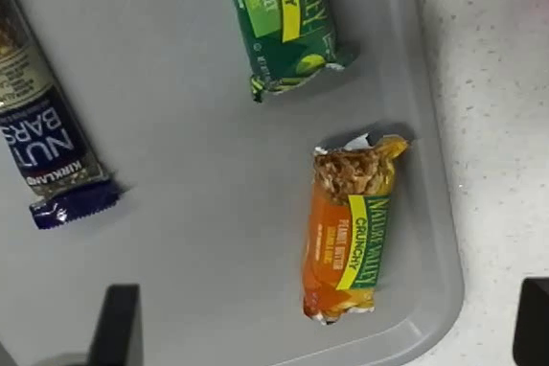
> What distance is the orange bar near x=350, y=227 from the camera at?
approximately 38.1 cm
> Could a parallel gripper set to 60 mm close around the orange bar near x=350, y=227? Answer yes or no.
yes
